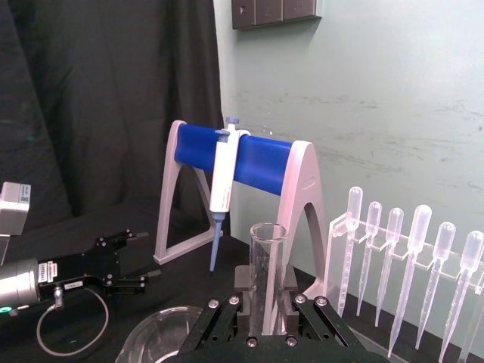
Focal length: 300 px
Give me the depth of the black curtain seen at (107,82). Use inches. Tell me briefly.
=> Roughly 29.7 inches.
